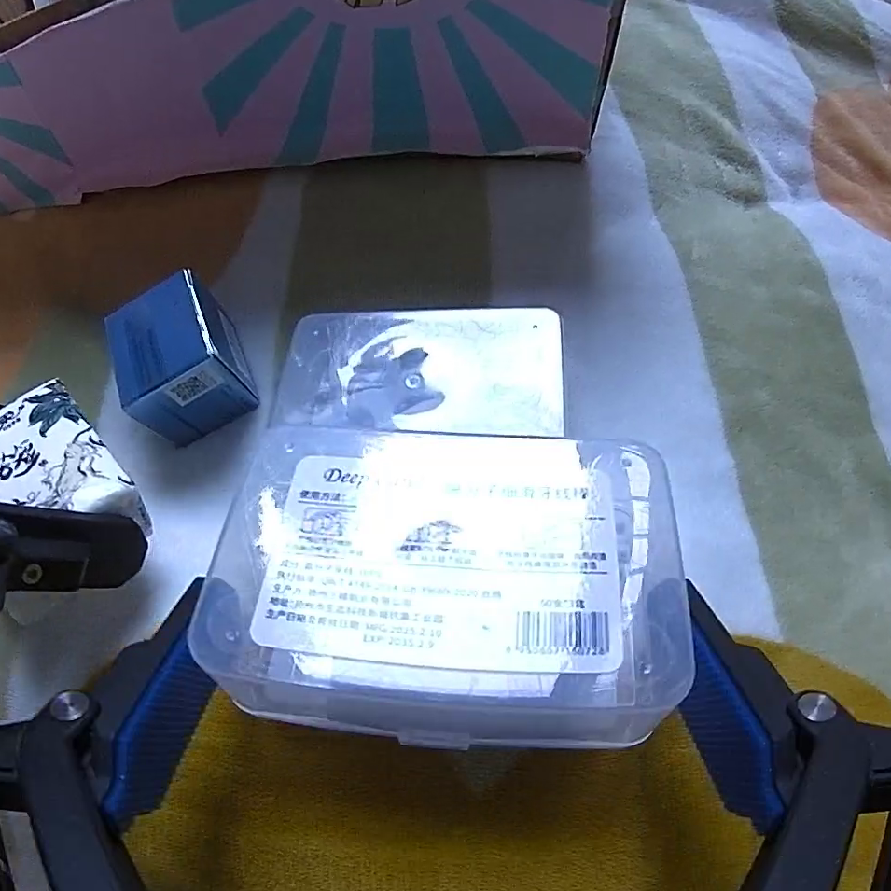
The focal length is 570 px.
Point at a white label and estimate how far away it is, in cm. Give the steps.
Position in the image: (445, 563)
Edge pixels: (275, 547), (618, 567)
Span in pixels = √((618 − 275)² + (567 − 547)²) = 344 px
Real span ≈ 5.9 cm
Distance from the camera = focal length × real span ÷ span in pixels = 570 × 5.9 ÷ 344 = 9.8 cm
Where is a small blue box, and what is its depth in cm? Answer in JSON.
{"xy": [181, 365], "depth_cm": 15.0}
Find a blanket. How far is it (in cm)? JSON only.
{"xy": [839, 259], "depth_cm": 19.3}
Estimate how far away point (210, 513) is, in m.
0.153
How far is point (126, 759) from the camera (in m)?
0.063
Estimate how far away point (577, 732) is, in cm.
8.3
